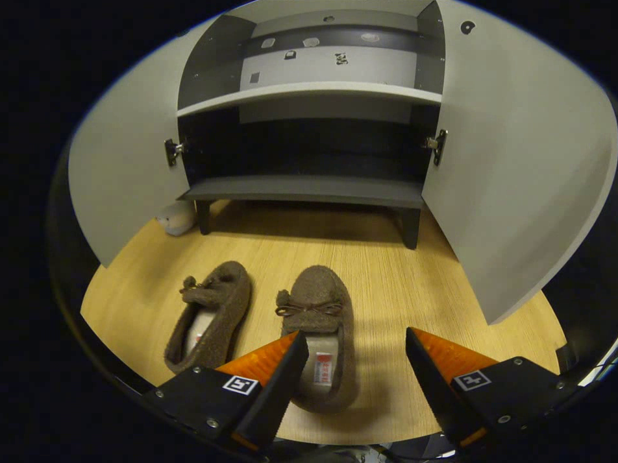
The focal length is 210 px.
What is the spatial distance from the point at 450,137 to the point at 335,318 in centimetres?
31.0

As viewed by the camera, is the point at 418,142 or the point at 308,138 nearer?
the point at 418,142

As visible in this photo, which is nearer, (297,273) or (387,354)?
(387,354)

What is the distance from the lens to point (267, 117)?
0.551 meters

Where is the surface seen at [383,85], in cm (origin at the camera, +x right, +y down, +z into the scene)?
(9.1, -24.5, 21.6)

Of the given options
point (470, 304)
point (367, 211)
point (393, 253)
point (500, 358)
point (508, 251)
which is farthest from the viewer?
point (367, 211)

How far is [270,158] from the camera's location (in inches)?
21.33

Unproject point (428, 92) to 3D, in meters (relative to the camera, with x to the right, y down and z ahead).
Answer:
(0.160, -0.243, 0.204)

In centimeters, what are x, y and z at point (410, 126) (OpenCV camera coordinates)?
(26.4, -33.9, 45.8)

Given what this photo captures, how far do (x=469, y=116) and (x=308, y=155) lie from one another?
44.4cm

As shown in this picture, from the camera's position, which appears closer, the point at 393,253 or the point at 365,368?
the point at 365,368

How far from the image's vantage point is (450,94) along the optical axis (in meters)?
0.181

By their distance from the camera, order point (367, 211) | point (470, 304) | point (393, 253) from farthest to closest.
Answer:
point (367, 211)
point (393, 253)
point (470, 304)

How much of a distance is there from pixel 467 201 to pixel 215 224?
1.799ft

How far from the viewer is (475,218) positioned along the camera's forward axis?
0.169m

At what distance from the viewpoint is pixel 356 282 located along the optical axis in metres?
0.336

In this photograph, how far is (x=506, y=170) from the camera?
116mm

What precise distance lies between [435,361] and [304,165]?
477 mm

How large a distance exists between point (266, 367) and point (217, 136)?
0.579 metres

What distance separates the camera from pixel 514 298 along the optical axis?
3.86 inches

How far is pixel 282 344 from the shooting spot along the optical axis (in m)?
0.125

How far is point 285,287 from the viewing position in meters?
0.340

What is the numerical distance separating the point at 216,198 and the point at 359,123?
445 mm
